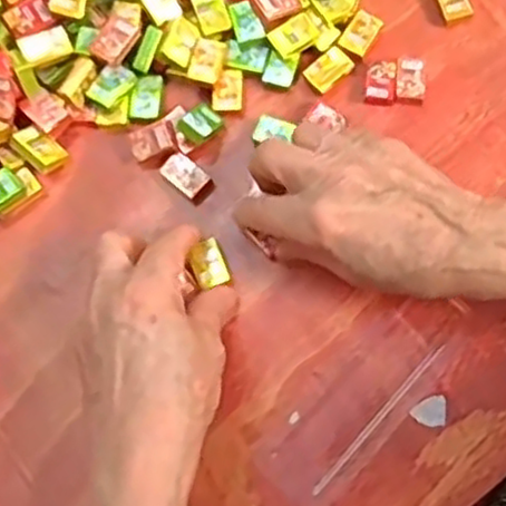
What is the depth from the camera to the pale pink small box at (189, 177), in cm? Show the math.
Opposite edges: (166, 159), (206, 194)
Physical size across the line of sight ~ 2.9 cm
Size in the image = sqrt((206 - 166)**2 + (194 - 159)**2) = 53 px
Focal length ~ 770 px
Depth = focal length * physical size / size in the image = 770 * 2.9 / 53 = 42.1 cm
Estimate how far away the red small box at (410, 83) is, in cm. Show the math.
Opposite edges: (410, 58), (410, 103)
Physical size across the line of sight ~ 2.6 cm
Size in the image = 103 - 58 = 45 px
Depth = focal length * physical size / size in the image = 770 * 2.6 / 45 = 44.5 cm
